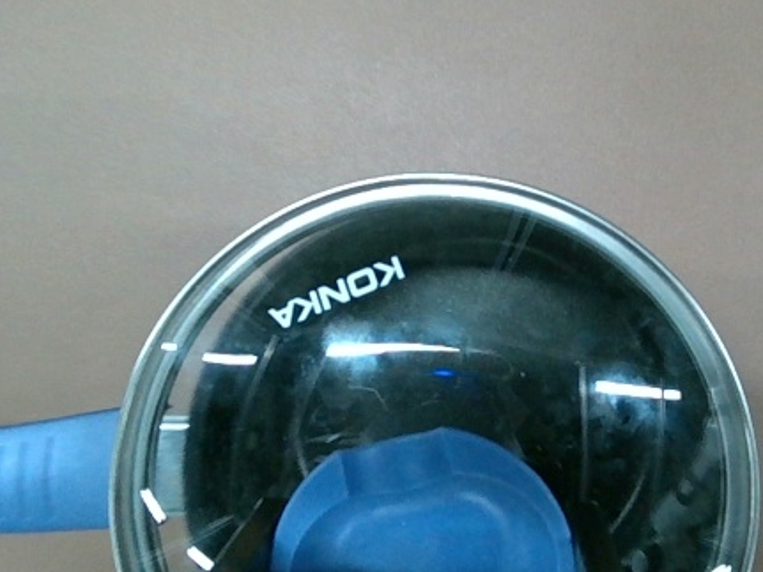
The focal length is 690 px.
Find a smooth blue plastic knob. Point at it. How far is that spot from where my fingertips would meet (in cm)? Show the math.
Where the fingertips would meet: at (428, 531), depth ~ 16.4 cm
Smooth blue plastic knob: at (423, 565), depth ~ 12.8 cm
Ahead = object depth - fingertip depth = 12.8 - 16.4 = -3.6 cm
Right of the fingertips ~ 0.2 cm
Down from the fingertips ~ -0.7 cm
Total distance = sqrt(ahead**2 + right**2 + down**2) = sqrt((-3.6)**2 + 0.2**2 + (-0.7)**2) = 3.7 cm
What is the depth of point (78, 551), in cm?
29.0
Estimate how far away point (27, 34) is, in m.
0.287
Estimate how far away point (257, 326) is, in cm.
17.3
